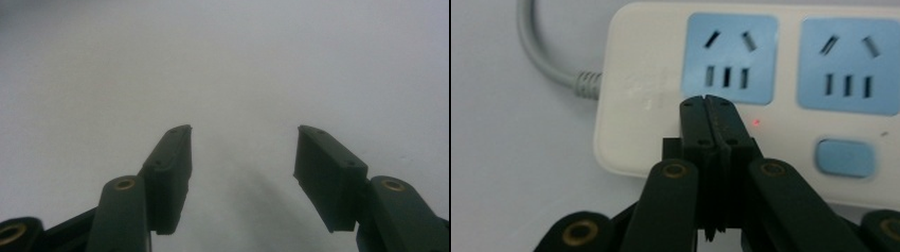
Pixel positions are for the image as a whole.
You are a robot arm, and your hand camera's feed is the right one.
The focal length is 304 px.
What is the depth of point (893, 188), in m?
0.10
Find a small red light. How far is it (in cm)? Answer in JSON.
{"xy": [757, 123], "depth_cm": 10.9}
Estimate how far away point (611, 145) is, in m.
0.12
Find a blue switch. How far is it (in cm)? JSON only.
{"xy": [844, 157], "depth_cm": 10.1}
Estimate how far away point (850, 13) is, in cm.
10.9
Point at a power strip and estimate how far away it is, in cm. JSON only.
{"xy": [831, 38], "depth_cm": 10.8}
